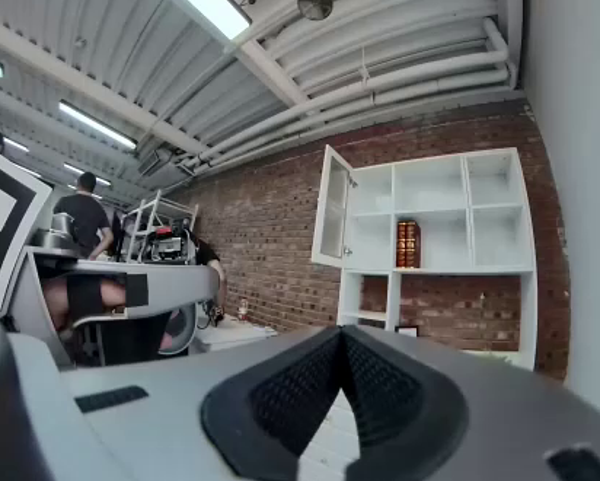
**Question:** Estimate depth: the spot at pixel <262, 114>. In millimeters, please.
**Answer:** around 2412 millimeters

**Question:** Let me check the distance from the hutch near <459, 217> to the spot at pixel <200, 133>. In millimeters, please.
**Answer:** around 3439 millimeters

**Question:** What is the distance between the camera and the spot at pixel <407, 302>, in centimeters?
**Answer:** around 126.3 centimeters

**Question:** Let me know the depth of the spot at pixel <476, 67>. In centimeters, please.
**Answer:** around 96.7 centimeters

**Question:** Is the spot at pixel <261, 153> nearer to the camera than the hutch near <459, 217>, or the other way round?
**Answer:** the hutch near <459, 217>

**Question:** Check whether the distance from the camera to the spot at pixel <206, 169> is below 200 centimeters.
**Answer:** no

